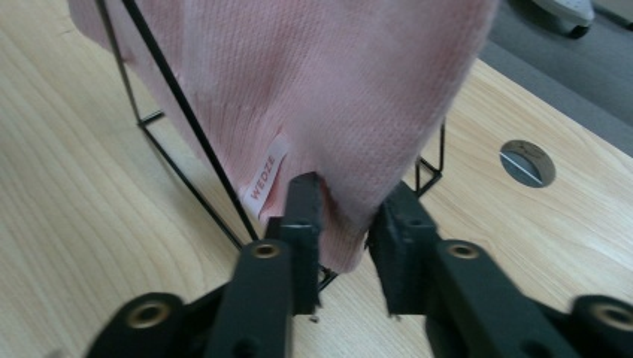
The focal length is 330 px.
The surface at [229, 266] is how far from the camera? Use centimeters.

Approximately 21.3 centimeters

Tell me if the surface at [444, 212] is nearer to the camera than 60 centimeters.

Yes

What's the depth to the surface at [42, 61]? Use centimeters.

Approximately 28.2 centimeters

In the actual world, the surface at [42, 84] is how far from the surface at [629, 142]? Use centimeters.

Approximately 155.8 centimeters

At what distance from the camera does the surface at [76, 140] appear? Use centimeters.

Approximately 24.7 centimeters

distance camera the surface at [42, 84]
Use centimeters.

Approximately 27.0 centimeters

